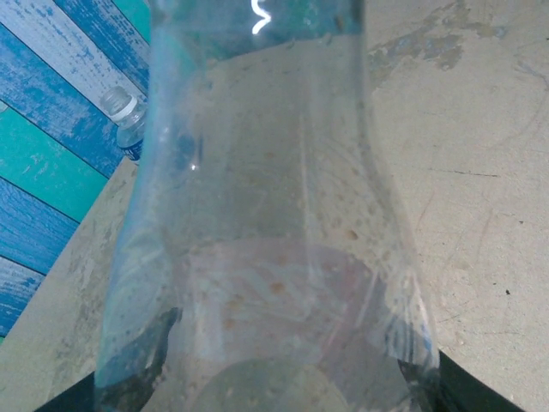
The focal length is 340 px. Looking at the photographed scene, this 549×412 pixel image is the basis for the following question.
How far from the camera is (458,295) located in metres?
0.22

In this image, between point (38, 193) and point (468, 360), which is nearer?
point (468, 360)

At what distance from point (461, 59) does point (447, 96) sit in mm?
54

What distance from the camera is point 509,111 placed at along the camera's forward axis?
0.917 feet

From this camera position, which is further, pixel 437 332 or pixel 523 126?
pixel 523 126

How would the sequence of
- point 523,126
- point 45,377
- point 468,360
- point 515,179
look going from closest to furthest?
point 468,360
point 515,179
point 523,126
point 45,377

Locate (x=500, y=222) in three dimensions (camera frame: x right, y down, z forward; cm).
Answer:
(15.7, 1.1, 23.2)

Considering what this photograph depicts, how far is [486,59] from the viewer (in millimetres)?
324

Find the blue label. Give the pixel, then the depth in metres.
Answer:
[132, 151], 0.328 metres

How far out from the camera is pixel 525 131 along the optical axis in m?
0.26

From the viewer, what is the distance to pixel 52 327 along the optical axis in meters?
0.42

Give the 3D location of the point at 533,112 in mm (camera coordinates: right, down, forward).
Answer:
(208, -76, 267)

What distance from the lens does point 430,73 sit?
0.35 meters

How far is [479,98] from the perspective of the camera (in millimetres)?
302

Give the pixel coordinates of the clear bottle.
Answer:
(267,215)

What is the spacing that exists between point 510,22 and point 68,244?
65.0 centimetres

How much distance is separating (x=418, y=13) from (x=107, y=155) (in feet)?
1.80

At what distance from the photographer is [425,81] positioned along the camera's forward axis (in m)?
0.35

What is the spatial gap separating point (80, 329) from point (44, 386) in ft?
0.21
